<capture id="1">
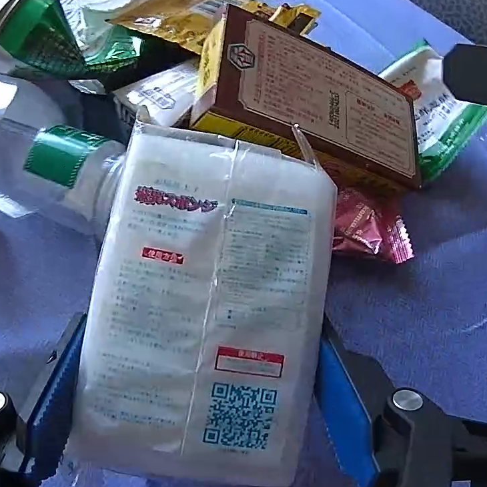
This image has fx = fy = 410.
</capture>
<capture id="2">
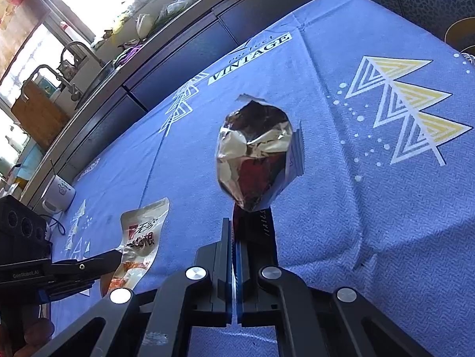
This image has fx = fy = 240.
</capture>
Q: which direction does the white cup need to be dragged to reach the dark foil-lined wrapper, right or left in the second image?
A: right
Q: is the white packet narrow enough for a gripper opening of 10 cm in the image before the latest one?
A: Yep.
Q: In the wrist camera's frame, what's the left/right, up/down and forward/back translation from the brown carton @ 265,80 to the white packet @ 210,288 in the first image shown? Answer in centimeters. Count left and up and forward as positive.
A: [2.5, -7.5, -6.0]
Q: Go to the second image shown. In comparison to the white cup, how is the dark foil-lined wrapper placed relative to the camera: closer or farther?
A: closer
